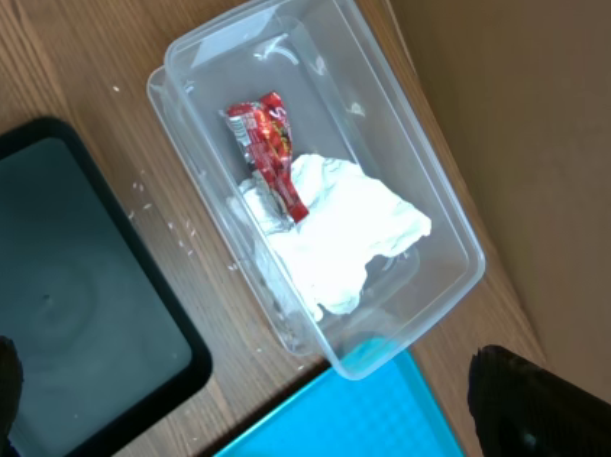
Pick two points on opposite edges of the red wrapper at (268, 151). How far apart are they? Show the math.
True size ≈ 11.9 cm
Edges: (252, 103), (290, 216)
Size in the image = √((290 − 252)² + (216 − 103)²) = 119 px
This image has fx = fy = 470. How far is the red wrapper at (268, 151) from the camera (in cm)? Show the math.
Depth = focal length × true size ÷ size in the image = 470 × 11.9 ÷ 119 = 47.0 cm
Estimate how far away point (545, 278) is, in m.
0.544
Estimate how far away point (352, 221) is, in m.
0.469
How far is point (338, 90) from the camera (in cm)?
50.0
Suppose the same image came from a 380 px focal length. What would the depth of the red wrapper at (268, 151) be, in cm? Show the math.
Depth = focal length × true size ÷ size in the image = 380 × 11.9 ÷ 119 = 38.0 cm
